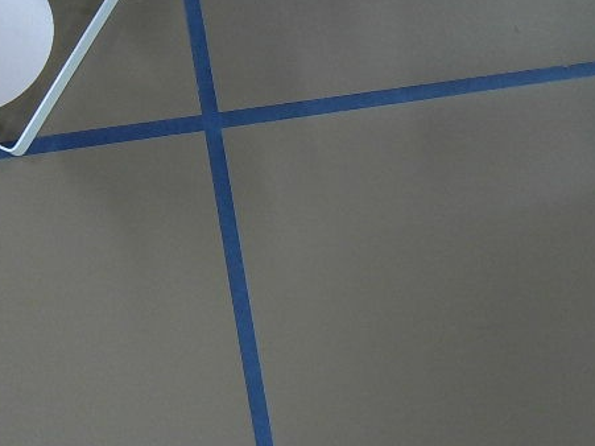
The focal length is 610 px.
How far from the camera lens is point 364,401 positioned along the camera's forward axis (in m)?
0.370

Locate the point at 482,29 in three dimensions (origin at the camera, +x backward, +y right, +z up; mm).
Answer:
(-396, 121, 126)

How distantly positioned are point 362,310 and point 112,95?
0.198 m

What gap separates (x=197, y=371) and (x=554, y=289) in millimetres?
228

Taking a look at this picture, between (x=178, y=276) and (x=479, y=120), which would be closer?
(x=178, y=276)

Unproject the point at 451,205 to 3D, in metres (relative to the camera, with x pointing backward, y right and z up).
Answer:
(-0.385, 0.098, 0.011)

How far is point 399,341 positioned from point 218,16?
9.02 inches

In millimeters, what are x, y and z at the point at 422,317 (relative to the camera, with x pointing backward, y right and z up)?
(-377, 78, -58)

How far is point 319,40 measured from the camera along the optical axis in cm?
38.5

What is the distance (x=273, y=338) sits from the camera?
36.8 centimetres

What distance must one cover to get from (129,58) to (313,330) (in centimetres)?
19.8

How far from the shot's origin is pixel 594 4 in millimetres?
405

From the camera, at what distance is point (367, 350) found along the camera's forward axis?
1.224 ft

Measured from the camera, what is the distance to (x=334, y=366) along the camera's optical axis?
37.0 centimetres

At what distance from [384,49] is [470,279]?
0.155 m

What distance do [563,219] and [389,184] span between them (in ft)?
0.383

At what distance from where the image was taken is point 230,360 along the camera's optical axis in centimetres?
36.5

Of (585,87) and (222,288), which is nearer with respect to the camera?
(222,288)

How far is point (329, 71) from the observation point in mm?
384

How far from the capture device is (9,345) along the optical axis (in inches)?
13.94
